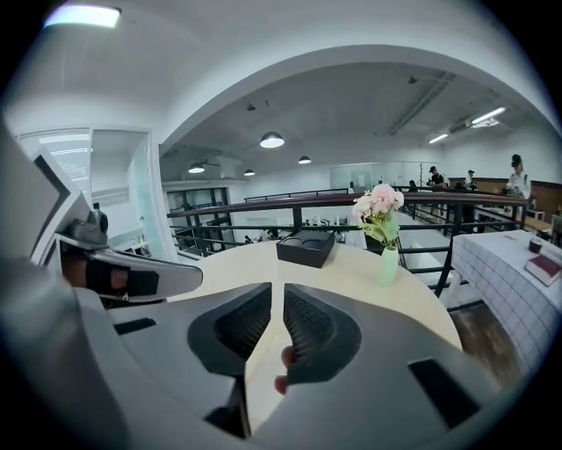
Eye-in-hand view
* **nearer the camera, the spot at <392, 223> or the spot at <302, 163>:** The spot at <392, 223>
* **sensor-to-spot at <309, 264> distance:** 487 mm
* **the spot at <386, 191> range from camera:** 267 mm
